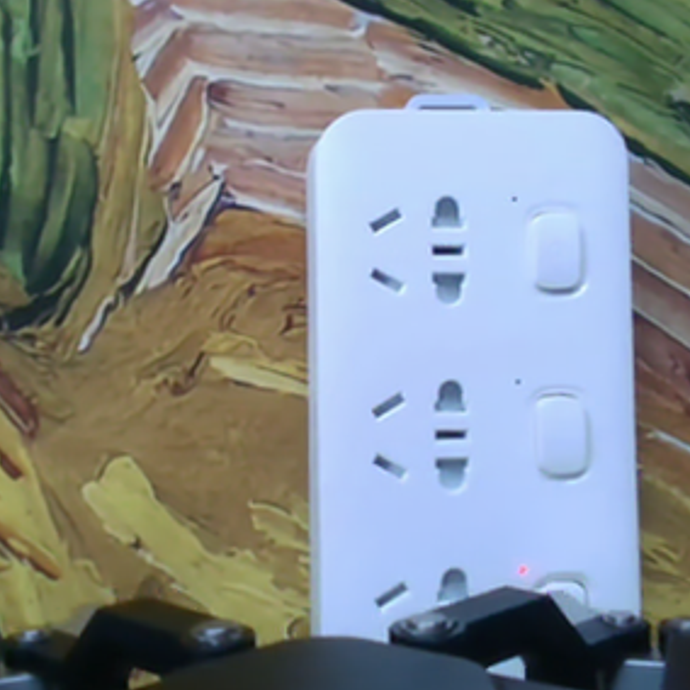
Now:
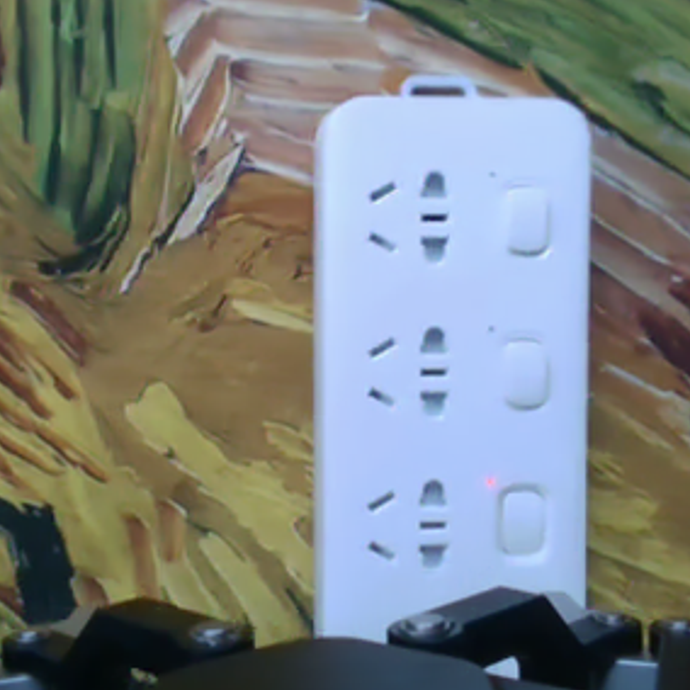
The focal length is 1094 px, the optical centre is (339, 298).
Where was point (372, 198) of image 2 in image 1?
[374, 227]
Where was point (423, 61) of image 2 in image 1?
[429, 81]
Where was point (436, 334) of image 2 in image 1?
[452, 388]
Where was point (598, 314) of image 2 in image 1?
[642, 369]
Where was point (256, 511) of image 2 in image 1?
[240, 612]
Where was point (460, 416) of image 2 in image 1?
[483, 488]
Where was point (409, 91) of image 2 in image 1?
[414, 107]
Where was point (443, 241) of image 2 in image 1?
[459, 278]
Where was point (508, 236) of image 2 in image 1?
[536, 271]
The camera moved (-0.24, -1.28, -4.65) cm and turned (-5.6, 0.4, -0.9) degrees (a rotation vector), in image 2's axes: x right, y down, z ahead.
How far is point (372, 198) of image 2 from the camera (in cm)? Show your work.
Match in image 1: (374, 227)
Lens distortion: small
Corrected for the turn = (374, 227) rotated by (5.6, -0.4, 0.9) degrees = (369, 119)
Disparity in y = 119 - 198 = -79 px
Pixels from centre = 119 - 298 = -179 px
Depth = (focal length × move down - pixels from centre × move ahead) / disparity = (1094 × (-1.28) - (-179) × (-4.65)) / (-79) = (-1400.32 - 832.35) / (-79) = -2232.67 / (-79) = 28.3 cm
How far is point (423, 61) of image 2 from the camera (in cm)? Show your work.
Match in image 1: (429, 81)
Lens distortion: small
Corrected for the turn = (429, 81) rotated by (5.6, -0.4, 0.9) degrees = (428, -31)
Disparity in y = -31 - 61 = -92 px
Pixels from centre = -31 - 298 = -329 px
Depth = (focal length × move down - pixels from centre × move ahead) / disparity = (1094 × (-1.28) - (-329) × (-4.65)) / (-92) = (-1400.32 - 1529.85) / (-92) = -2930.17 / (-92) = 31.8 cm
